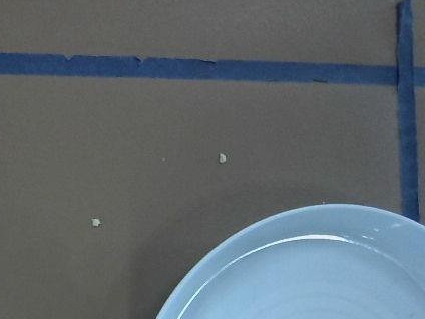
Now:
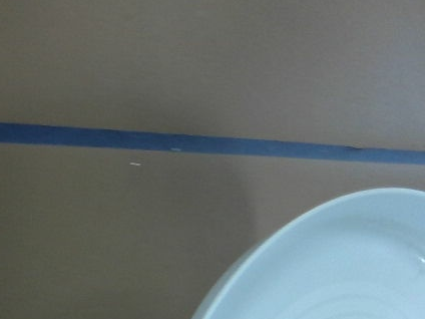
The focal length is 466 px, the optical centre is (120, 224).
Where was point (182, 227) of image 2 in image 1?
out of view
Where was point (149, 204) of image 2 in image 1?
out of view
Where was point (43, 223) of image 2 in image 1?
out of view
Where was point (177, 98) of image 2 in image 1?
out of view
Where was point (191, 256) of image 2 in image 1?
out of view
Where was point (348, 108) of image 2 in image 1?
out of view
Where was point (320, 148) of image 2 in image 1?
out of view
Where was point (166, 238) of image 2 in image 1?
out of view
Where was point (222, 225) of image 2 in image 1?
out of view
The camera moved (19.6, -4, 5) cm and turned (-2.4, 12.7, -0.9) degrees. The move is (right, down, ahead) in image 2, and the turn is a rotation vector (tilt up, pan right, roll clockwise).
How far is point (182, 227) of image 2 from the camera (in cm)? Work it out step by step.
In image 1: out of view, so can't triangulate
Estimated depth ~ 25.9 cm
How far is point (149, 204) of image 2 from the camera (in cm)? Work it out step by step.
In image 1: out of view, so can't triangulate
Estimated depth ~ 25.1 cm
